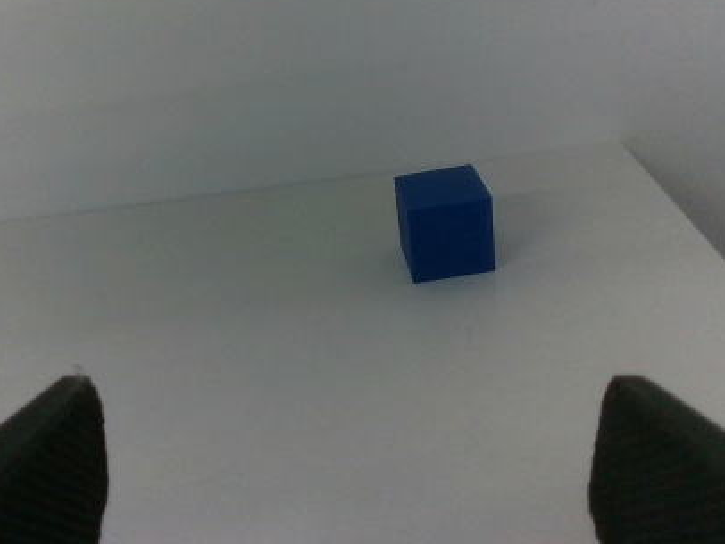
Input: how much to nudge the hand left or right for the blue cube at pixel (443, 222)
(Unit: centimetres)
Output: right: 7.1 cm
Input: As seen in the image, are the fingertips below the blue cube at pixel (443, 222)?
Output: yes
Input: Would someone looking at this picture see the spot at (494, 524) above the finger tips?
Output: no
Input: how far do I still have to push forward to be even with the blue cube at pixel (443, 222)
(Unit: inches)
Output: around 13.4 in
